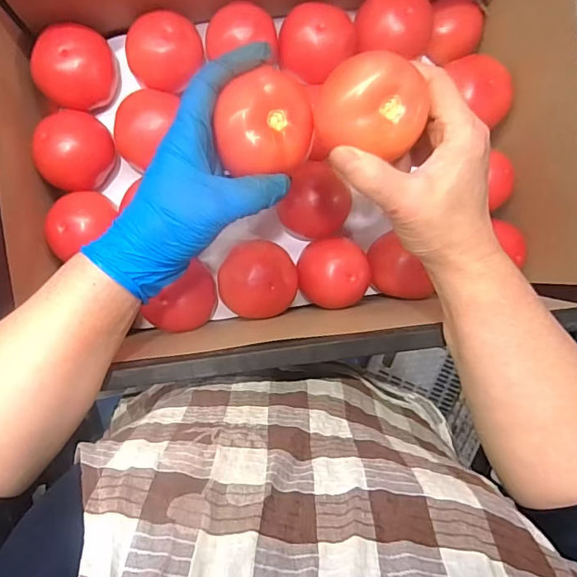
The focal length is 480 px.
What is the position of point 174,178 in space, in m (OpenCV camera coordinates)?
(-0.072, -0.068, 0.292)

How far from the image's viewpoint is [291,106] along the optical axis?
0.31 metres

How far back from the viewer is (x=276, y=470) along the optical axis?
0.26 meters

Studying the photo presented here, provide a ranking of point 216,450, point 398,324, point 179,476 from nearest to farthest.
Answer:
point 179,476, point 216,450, point 398,324

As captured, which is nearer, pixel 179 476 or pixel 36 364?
pixel 179 476

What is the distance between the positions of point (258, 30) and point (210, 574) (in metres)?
0.41

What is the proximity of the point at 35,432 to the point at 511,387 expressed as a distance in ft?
0.99

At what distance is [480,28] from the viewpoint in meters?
0.49

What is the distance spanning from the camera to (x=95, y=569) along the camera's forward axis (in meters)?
0.19

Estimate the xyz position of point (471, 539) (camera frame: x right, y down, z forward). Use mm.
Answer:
(85, 119, 236)

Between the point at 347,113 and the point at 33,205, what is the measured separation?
0.29 m

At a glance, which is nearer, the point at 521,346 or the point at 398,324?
the point at 521,346

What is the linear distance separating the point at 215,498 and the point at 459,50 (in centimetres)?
48.1

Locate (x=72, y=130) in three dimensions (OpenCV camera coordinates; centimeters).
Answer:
(-19.7, -14.2, 41.4)

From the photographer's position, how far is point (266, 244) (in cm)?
44.5

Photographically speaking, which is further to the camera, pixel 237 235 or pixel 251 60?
pixel 237 235

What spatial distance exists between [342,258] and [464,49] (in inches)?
9.93

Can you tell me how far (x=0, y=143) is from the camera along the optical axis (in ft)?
1.18

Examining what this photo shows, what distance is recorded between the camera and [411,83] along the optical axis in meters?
0.28

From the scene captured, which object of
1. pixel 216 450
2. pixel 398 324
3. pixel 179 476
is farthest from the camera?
pixel 398 324

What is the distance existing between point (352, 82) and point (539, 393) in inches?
8.85

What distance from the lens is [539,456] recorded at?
0.32 meters

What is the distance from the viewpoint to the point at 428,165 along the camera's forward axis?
30.3 centimetres
